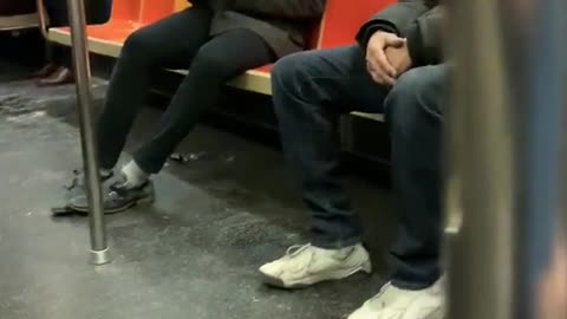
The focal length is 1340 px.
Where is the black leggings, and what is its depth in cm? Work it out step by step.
Location: (193, 89)
Endpoints: (100, 150), (247, 30)
Size in the image = √((247 − 100)² + (150 − 30)²) = 190 px
Physical size ≈ 53.1 cm
Depth = focal length × physical size ÷ size in the image = 1340 × 53.1 ÷ 190 = 374.5 cm
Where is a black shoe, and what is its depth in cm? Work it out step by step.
Location: (117, 197)
Endpoints: (67, 206), (154, 191)
Size in the image = √((154 − 67)² + (206 − 191)²) = 88 px
Physical size ≈ 24.5 cm
Depth = focal length × physical size ÷ size in the image = 1340 × 24.5 ÷ 88 = 373.1 cm
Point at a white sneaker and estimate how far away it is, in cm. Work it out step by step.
Location: (314, 266)
Endpoints: (260, 272), (369, 258)
Size in the image = √((369 − 260)² + (272 − 258)²) = 110 px
Physical size ≈ 25.3 cm
Depth = focal length × physical size ÷ size in the image = 1340 × 25.3 ÷ 110 = 308.2 cm
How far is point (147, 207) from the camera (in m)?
3.793
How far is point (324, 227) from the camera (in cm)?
311.3
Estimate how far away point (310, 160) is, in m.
3.110
